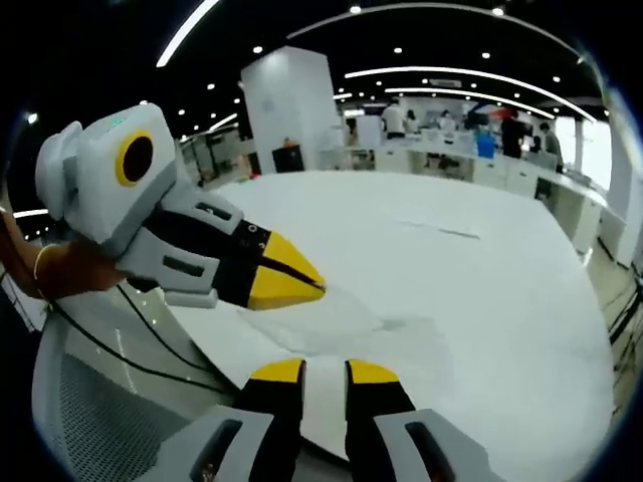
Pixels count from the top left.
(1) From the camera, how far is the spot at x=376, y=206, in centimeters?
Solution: Estimated at 72.7 cm.
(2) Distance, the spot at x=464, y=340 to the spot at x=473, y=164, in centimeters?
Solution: My estimate is 238.1 cm.
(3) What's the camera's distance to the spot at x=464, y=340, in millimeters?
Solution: Close to 259 mm.
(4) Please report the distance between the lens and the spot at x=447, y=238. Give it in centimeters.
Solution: 49.7 cm or so.
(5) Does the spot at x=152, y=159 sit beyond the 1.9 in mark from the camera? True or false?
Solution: true
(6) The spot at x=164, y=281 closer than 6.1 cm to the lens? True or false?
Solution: false
